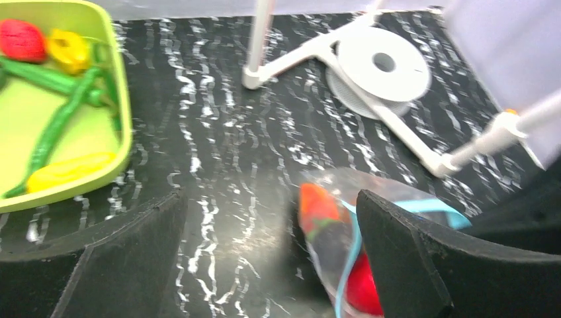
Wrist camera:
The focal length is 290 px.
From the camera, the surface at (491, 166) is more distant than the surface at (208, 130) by 3.4 in.
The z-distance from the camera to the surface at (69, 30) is 20.2 in.
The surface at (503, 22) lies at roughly 27.4 in from the camera.
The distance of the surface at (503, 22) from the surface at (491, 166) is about 15.0 in.
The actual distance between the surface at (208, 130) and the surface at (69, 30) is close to 12.3 in.
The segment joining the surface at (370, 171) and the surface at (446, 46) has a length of 18.8 in.
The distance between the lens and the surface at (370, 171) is 21.3 in.
